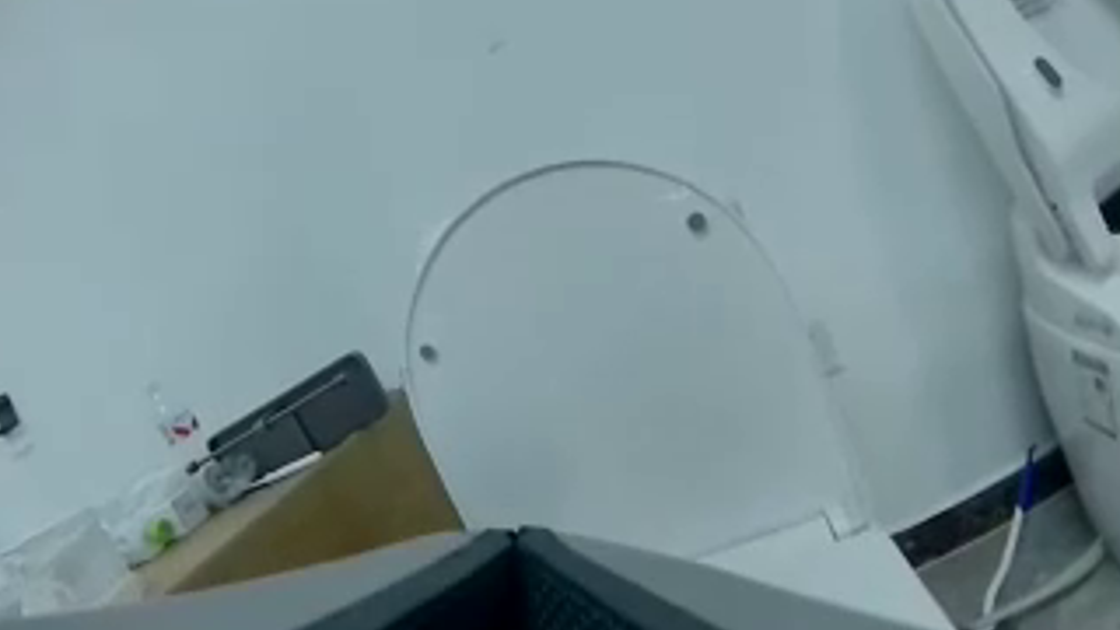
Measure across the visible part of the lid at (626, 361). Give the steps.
Real size ≈ 36.9 cm
Endpoints: (410, 402), (802, 328)
Apparent size = sqrt((802 - 410)^2 + (402 - 328)^2) = 399 px
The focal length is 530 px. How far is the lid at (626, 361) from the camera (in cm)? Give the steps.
Depth = focal length * real size / apparent size = 530 * 36.9 / 399 = 49.0 cm
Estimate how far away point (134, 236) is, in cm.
92.8
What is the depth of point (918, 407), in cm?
70.2
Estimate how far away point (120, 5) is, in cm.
87.3
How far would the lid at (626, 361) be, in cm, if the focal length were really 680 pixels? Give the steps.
Depth = focal length * real size / apparent size = 680 * 36.9 / 399 = 62.9 cm
